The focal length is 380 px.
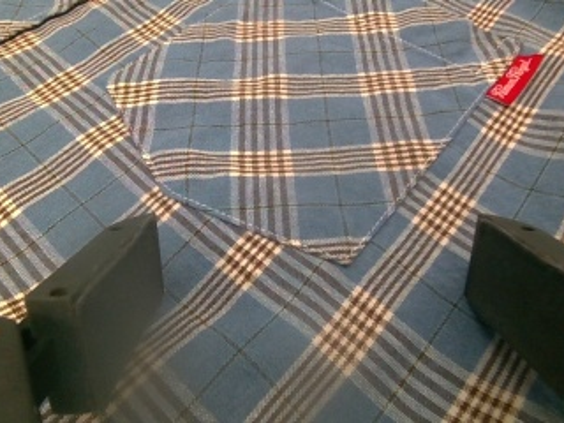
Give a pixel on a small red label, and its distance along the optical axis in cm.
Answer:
(515, 78), 18.6 cm

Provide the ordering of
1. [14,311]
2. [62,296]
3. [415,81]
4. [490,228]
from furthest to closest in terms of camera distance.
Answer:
[415,81] > [14,311] > [490,228] > [62,296]

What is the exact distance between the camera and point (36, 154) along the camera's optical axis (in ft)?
0.56

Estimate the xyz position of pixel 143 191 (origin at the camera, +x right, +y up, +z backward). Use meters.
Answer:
(-0.058, 0.008, -0.160)

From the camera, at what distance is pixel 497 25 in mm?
206

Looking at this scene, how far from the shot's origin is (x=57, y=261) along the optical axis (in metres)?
0.14

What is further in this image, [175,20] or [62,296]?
[175,20]

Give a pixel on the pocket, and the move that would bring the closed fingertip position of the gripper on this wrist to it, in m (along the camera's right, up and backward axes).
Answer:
(295,150), offset (-0.002, 0.033, -0.056)

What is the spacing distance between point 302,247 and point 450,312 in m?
0.06

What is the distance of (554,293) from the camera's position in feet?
0.25

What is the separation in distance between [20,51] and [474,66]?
0.785 ft

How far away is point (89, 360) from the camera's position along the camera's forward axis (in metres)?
0.07

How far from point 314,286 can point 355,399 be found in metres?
0.04

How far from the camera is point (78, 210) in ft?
0.51

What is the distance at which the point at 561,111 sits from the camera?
17.4cm

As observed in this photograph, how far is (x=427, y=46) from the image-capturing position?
200 millimetres

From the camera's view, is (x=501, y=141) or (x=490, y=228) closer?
(x=490, y=228)

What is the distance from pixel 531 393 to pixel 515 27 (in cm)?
18.5

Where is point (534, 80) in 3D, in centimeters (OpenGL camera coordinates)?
(12.3, 6.4, -18.5)
